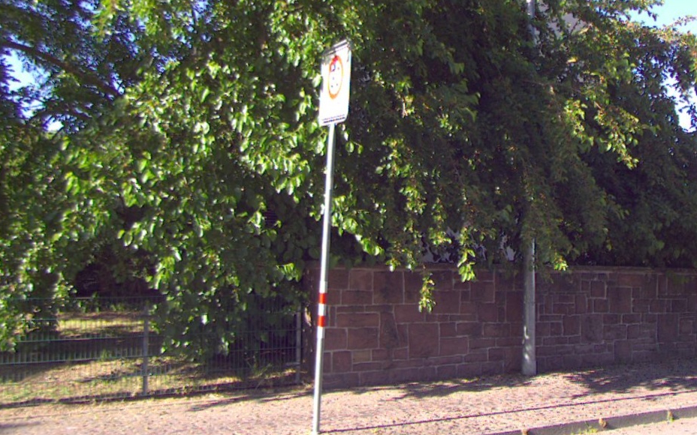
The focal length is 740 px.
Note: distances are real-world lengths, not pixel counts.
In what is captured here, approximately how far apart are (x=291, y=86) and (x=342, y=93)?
1.36 meters

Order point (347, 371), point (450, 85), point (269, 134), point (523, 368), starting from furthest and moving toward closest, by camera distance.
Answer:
point (523, 368)
point (347, 371)
point (450, 85)
point (269, 134)

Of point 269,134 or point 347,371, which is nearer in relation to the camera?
point 269,134

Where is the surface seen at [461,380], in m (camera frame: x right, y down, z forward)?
(1.40, 1.93, 8.92)

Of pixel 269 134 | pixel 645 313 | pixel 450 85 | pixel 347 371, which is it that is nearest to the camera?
pixel 269 134

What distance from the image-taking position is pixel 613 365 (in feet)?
32.5

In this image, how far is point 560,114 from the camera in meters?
7.56

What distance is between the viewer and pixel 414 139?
25.9 ft

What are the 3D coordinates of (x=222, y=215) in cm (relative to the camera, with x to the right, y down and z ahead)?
(-125, -1, 754)

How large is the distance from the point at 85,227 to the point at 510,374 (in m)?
5.27

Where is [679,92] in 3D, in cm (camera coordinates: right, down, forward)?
(438, -159, 955)

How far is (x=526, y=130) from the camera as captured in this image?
345 inches

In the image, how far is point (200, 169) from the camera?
26.1 feet

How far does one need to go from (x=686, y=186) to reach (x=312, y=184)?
615 cm

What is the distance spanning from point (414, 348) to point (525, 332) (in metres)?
1.65

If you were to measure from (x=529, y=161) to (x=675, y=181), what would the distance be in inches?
133

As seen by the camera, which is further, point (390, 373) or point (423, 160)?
point (390, 373)

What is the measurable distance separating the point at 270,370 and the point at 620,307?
5.54 m

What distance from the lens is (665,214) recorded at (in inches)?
410

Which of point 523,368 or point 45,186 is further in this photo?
point 523,368

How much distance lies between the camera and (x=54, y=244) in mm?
8660

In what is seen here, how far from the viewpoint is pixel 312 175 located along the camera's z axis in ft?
24.4

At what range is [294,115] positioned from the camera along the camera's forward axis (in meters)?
7.48
